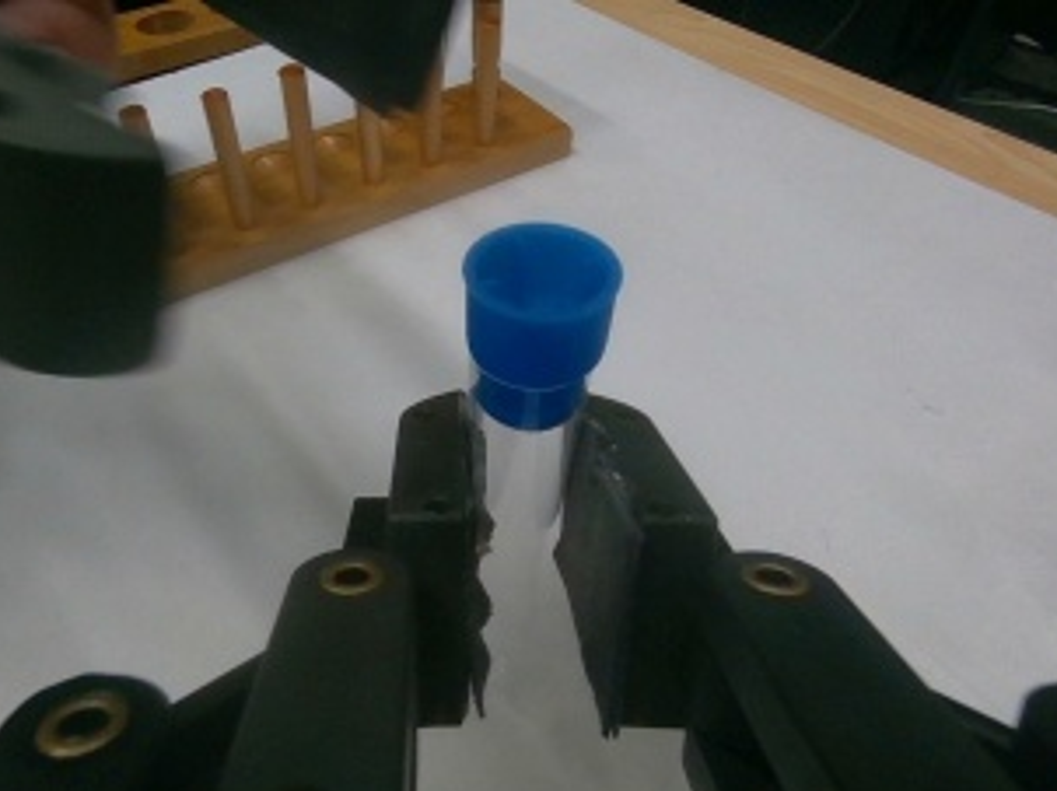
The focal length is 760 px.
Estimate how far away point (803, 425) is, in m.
0.263
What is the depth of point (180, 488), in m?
0.250
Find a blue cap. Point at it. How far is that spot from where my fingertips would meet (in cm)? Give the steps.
Where the fingertips would meet: pixel (503, 463), depth ≈ 11.2 cm
Blue cap: pixel (544, 271), depth ≈ 6.7 cm
Ahead = object depth - fingertip depth = 6.7 - 11.2 = -4.5 cm
Right of the fingertips ≈ 0.0 cm
Down from the fingertips ≈ -2.0 cm
Distance = √(ahead² + right² + down²) = √((-4.5)² + 0.0² + (-2.0)²) = 4.9 cm
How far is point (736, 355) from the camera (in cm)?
28.5
